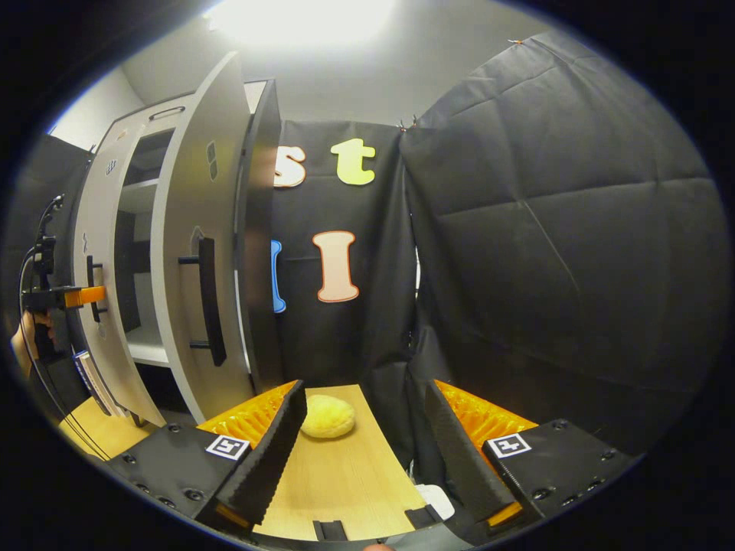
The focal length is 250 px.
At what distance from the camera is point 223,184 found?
311 mm

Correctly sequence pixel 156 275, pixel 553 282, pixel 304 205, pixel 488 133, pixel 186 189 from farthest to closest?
pixel 304 205, pixel 488 133, pixel 553 282, pixel 186 189, pixel 156 275

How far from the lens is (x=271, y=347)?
626mm

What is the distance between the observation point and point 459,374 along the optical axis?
2.501ft

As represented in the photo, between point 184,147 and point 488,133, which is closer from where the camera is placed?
point 184,147

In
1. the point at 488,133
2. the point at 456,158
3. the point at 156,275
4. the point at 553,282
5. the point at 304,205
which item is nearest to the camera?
the point at 156,275

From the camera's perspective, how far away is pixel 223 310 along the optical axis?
1.079 feet

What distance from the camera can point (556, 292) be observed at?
14.22 inches

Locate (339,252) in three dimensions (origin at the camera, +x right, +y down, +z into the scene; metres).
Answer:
(-0.116, -0.110, 1.008)

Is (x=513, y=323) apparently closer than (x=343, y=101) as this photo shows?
Yes

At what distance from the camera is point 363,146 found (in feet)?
3.358

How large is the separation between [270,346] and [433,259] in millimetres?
644

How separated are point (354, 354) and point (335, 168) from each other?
946 mm

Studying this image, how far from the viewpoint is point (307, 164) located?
0.962m

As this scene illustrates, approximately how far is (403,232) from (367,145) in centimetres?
51.8

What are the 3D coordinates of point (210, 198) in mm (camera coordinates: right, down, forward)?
(-209, -118, 265)

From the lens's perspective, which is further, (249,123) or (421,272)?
(421,272)

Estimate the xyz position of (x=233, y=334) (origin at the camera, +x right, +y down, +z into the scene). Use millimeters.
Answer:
(-230, 112, 363)

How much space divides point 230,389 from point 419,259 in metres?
0.895

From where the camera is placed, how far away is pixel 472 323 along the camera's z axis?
669 millimetres

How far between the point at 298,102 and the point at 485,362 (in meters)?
1.528

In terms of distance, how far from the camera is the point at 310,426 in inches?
21.07

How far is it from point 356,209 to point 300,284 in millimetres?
431
